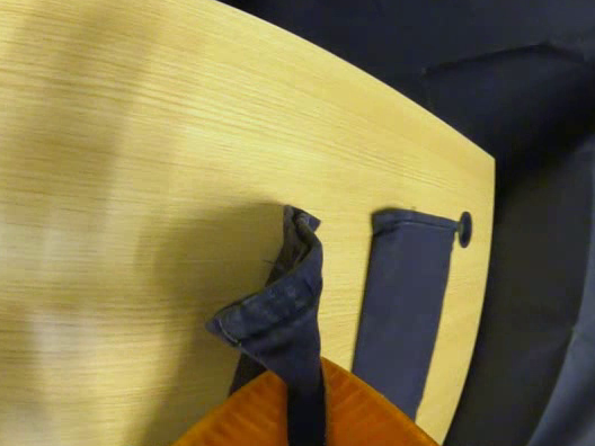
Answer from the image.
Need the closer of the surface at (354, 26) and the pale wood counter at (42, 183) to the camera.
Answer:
the pale wood counter at (42, 183)
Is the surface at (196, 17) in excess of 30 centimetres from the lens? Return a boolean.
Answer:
false
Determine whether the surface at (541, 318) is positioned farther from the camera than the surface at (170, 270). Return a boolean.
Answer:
true
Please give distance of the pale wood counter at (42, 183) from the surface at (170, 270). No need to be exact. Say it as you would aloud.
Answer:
nine centimetres
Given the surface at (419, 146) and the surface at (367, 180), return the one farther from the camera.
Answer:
the surface at (419, 146)
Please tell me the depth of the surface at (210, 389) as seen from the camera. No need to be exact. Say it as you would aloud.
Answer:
twenty-one centimetres
